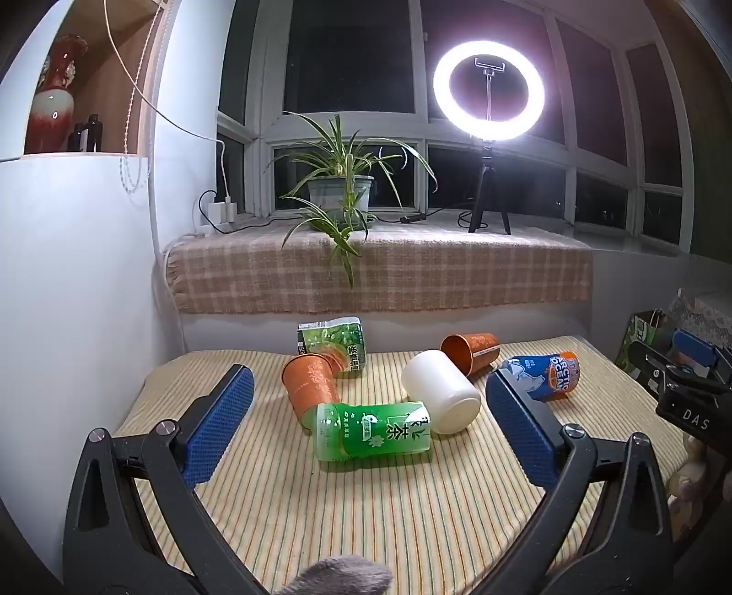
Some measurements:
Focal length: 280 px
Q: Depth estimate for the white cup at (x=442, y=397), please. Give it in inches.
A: About 11.4 in.
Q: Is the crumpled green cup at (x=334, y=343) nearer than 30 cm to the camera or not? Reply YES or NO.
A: NO
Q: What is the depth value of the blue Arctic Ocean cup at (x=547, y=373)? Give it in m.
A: It's roughly 0.322 m from the lens.
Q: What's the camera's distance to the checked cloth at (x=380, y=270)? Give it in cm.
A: It's 48.9 cm away.
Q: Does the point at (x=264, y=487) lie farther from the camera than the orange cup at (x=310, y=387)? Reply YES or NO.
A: NO
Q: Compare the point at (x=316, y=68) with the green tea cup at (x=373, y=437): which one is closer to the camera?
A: The green tea cup at (x=373, y=437) is closest.
